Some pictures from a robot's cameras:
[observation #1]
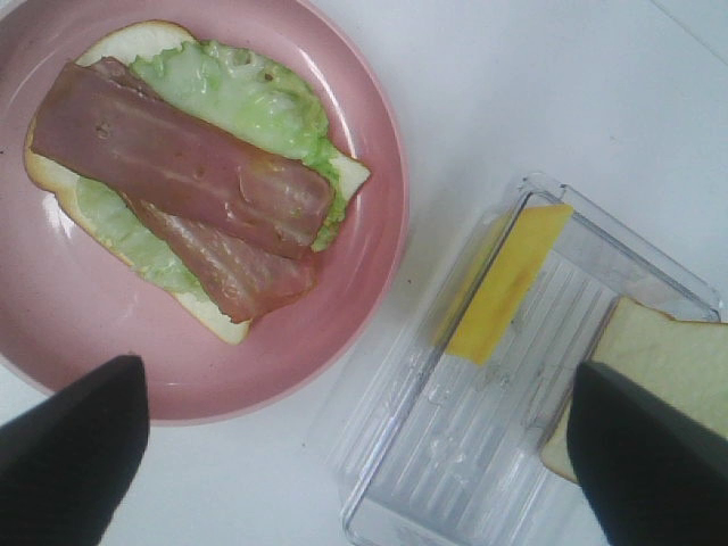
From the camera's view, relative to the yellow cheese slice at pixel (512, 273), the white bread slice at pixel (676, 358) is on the right.
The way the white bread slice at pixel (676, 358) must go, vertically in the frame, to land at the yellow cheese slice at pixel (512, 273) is up.
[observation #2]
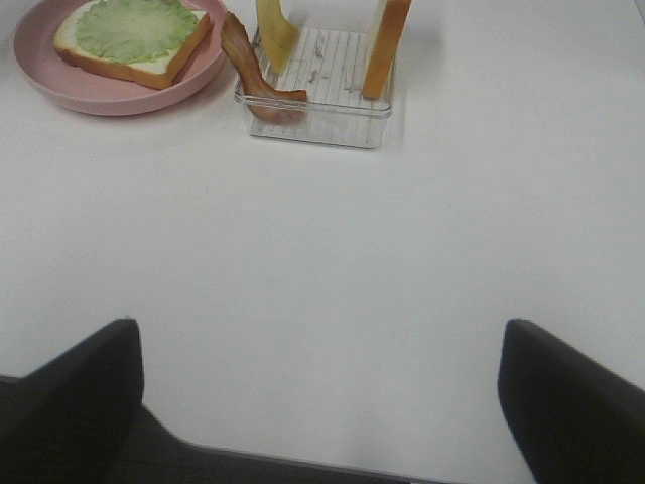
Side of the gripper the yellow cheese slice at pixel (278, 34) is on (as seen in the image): left
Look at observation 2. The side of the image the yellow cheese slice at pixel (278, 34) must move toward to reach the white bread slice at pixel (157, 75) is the left.
